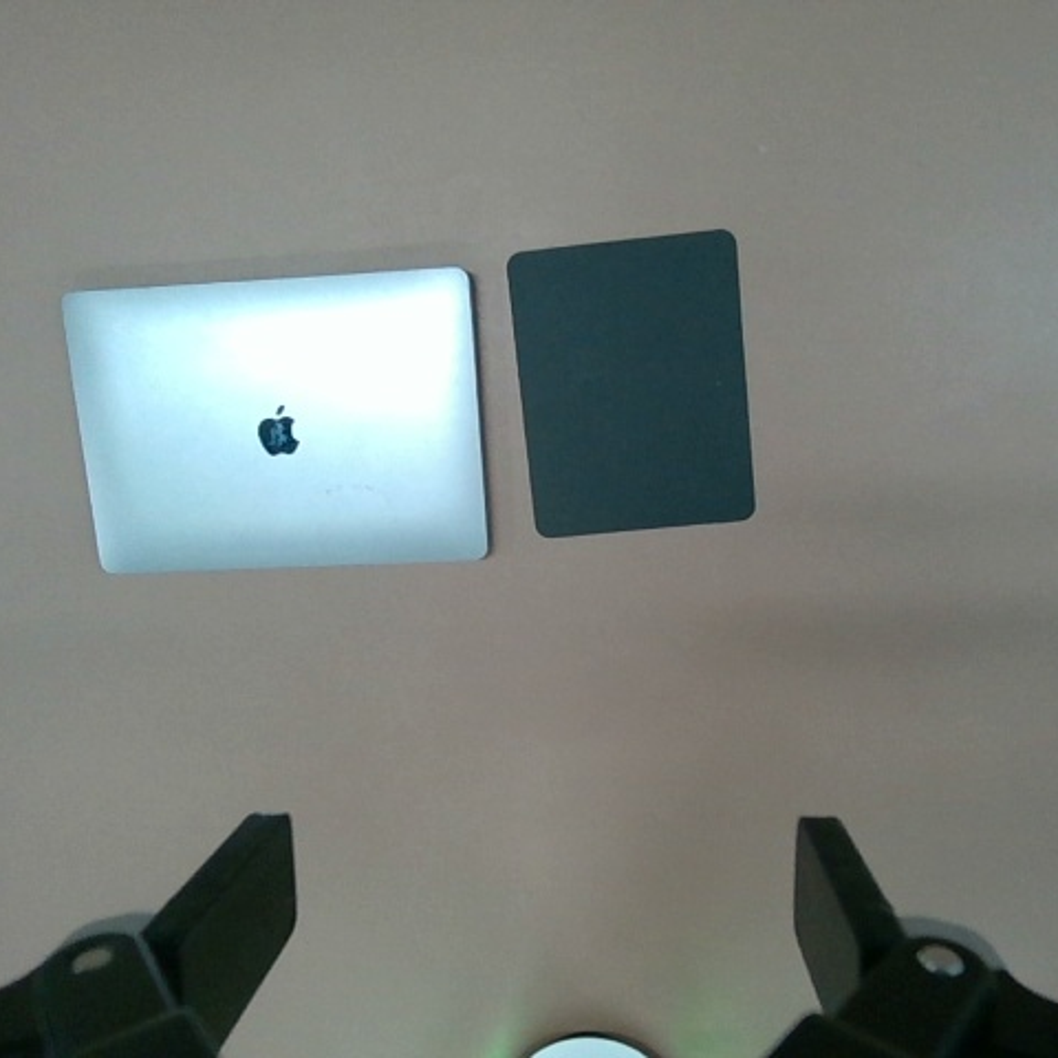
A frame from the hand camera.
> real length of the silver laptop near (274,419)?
30.4 cm.
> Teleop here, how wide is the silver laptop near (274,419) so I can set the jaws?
21.0 cm.
